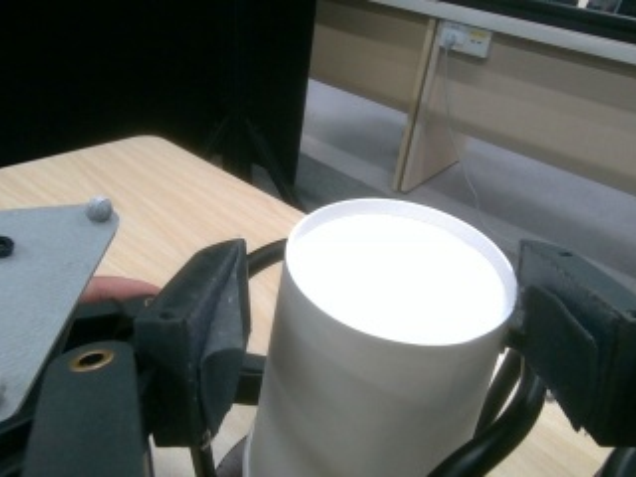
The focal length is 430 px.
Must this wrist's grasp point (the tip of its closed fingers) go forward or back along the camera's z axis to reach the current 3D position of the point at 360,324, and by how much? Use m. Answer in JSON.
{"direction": "back", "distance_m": 0.037}

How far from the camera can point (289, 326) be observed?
0.280ft

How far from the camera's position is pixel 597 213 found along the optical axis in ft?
6.222

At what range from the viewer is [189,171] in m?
0.450

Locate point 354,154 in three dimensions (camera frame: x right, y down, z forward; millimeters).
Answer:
(183, -415, 2121)

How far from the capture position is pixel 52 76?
42.76 inches

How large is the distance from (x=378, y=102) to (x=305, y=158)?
446 mm

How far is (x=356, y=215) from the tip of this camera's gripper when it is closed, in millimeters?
13

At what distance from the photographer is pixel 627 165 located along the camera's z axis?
1.251 meters

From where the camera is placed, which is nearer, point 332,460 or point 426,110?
point 332,460

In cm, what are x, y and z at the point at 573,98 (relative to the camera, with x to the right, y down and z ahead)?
(79.2, -43.5, 129.2)

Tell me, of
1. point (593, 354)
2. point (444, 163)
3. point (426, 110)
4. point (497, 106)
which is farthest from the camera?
point (444, 163)

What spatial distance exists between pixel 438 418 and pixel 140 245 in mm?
301

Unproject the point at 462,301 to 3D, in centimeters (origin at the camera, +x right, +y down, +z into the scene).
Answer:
(2.8, 1.2, 8.4)

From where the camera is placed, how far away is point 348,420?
8.1 cm

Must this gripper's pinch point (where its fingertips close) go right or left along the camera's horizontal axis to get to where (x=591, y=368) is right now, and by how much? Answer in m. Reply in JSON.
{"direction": "right", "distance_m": 0.030}

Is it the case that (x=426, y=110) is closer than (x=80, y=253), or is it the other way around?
(x=80, y=253)

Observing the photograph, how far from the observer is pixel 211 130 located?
149.5 centimetres

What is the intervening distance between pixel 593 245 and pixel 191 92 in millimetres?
1605

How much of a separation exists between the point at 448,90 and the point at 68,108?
4.014 ft

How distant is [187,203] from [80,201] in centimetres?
8.6

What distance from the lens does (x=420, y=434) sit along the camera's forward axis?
0.081 meters

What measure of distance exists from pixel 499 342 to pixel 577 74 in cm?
149.0

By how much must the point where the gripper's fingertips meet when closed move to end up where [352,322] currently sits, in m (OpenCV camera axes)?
(-0.009, 0.008, -0.037)

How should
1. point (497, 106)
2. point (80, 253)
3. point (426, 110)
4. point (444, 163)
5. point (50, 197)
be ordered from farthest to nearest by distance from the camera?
point (444, 163) > point (426, 110) > point (497, 106) > point (50, 197) > point (80, 253)

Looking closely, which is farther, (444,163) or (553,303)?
(444,163)

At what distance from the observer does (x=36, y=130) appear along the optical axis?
3.656ft
